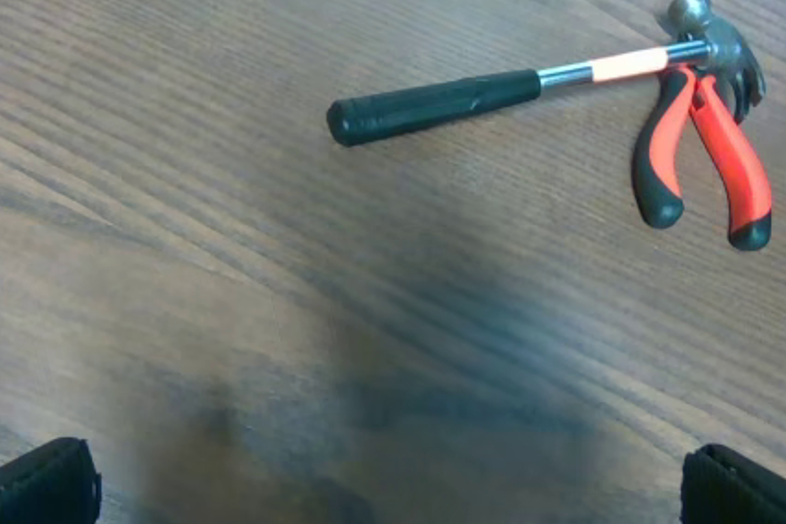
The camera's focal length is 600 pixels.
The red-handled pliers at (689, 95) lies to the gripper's right.
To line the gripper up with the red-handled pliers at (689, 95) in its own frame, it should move 0.122 m to the right and 0.027 m up.
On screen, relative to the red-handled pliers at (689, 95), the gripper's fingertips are lower.
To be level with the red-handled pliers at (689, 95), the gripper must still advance 0.180 m.
